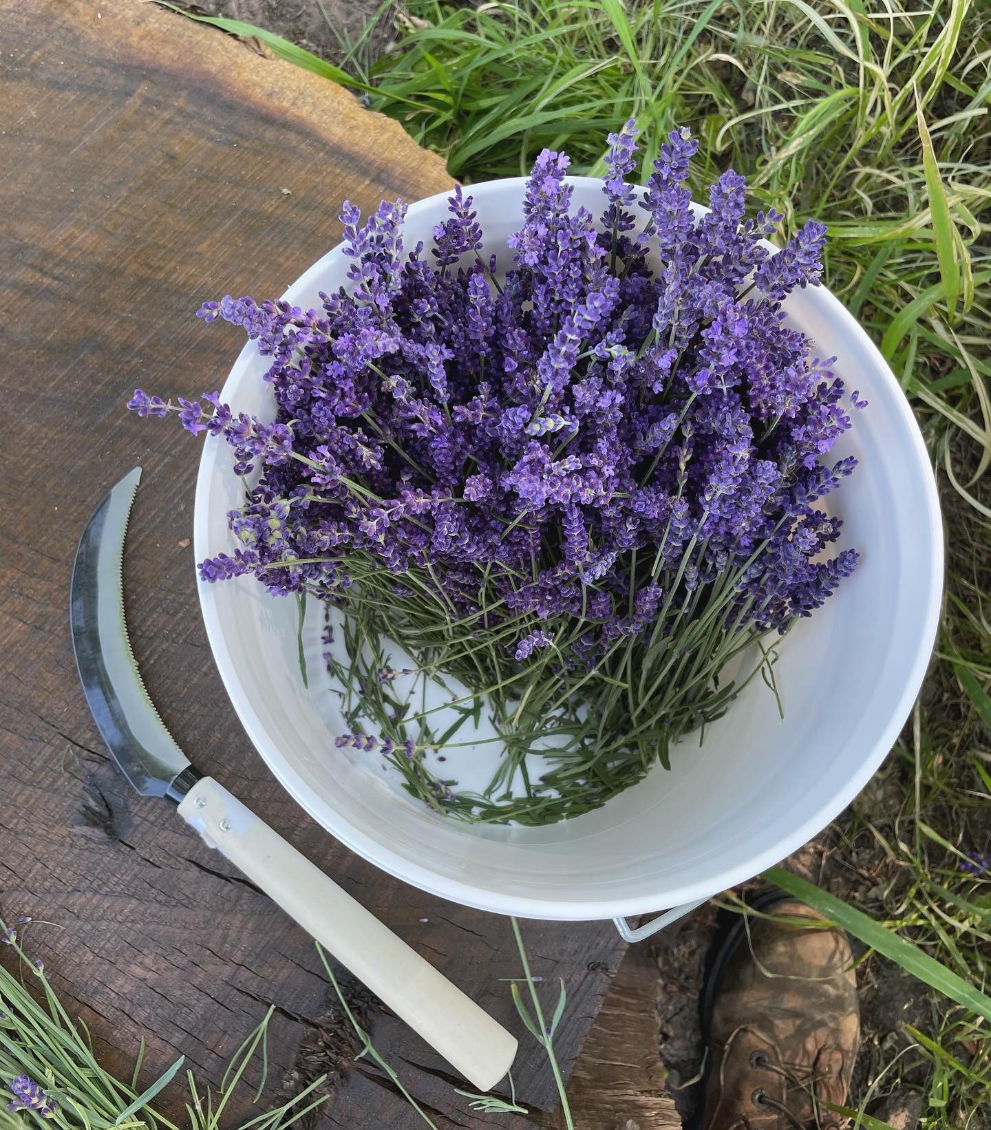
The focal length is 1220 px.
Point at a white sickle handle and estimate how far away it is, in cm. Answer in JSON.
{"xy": [353, 936], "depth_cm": 54.4}
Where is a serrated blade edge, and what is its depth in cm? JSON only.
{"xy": [116, 652], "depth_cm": 57.8}
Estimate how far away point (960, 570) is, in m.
0.734
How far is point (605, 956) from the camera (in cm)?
59.0
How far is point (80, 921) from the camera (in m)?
0.580
